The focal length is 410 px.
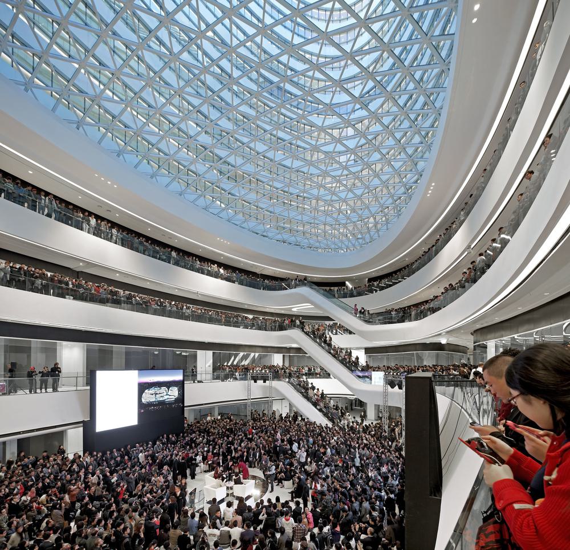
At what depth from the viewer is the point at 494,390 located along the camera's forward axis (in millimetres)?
3639

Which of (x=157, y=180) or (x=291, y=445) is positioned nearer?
(x=291, y=445)

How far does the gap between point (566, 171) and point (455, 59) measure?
6.96 m

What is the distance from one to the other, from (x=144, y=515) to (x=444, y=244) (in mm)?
19774

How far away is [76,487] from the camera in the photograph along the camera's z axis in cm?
1277

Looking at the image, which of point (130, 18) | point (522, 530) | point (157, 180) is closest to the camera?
point (522, 530)

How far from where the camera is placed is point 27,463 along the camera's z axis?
15125mm

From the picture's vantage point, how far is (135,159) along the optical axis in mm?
26297

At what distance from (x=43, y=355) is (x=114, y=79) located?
14330 millimetres

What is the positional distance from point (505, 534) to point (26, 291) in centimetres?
1952

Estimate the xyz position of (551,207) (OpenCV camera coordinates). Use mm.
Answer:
(5035, -1282, 7738)

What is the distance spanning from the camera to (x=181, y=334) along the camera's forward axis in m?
27.7

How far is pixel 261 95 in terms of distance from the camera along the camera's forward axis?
21.5m

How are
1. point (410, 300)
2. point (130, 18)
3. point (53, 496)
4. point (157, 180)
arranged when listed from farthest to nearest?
point (410, 300)
point (157, 180)
point (130, 18)
point (53, 496)

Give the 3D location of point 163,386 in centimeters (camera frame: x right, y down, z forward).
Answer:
(-682, 626, 2306)

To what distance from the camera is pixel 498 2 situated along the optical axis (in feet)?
32.5

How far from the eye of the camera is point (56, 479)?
1371 cm

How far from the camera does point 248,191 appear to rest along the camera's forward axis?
105ft

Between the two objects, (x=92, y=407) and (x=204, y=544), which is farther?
(x=92, y=407)

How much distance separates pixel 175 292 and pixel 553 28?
1142 inches

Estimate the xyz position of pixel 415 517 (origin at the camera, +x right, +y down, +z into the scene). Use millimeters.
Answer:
(2624, 4891, 8250)

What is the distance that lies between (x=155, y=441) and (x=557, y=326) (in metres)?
19.5

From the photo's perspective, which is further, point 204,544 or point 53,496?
point 53,496
